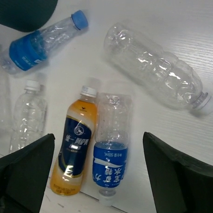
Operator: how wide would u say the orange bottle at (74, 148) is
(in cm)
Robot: Somewhere near 5.2 cm.
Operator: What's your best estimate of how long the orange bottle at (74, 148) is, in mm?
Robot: My estimate is 210 mm.
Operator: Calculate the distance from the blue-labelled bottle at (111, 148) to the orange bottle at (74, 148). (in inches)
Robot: That's roughly 2.9 in.
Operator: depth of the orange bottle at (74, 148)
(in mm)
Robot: Maybe 341 mm.
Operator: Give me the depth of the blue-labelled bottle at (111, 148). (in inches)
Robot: Maybe 12.4 in.
